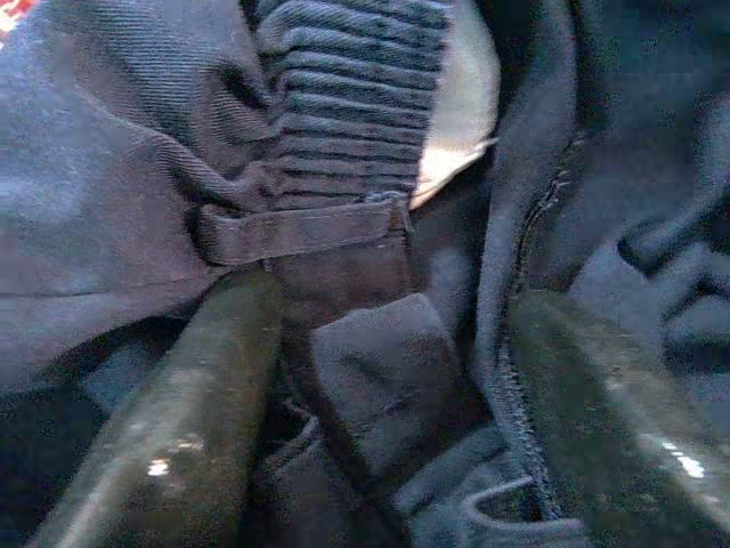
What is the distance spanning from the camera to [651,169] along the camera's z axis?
0.369ft

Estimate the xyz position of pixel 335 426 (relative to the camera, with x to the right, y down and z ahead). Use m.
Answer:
(-0.007, 0.031, 0.095)

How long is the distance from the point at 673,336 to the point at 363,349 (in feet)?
0.23

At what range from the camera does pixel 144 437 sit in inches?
2.00

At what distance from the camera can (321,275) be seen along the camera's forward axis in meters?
0.10

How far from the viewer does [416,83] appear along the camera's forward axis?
95 millimetres

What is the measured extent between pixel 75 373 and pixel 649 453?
0.292 feet

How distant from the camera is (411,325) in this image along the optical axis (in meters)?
0.11

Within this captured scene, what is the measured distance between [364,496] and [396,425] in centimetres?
1.6

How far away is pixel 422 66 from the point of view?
0.09 metres

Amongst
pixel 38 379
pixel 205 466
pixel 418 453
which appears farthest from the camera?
pixel 418 453

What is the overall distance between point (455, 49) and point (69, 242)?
0.09 meters

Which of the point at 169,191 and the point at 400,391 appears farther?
the point at 400,391

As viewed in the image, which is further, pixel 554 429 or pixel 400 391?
pixel 400 391

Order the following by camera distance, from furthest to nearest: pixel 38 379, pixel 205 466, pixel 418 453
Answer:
pixel 418 453 > pixel 38 379 > pixel 205 466

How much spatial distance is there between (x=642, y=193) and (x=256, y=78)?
93 millimetres

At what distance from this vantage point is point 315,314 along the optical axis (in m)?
0.10

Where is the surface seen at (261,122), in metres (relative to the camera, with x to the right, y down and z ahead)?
(-0.021, -0.029, 0.090)

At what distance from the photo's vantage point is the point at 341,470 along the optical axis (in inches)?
3.58

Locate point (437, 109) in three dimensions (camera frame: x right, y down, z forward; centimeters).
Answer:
(1.6, -3.8, 10.8)

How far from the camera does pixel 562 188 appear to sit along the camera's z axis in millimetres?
116

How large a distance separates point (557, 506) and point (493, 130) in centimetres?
8.0

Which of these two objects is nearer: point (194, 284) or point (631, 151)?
point (194, 284)
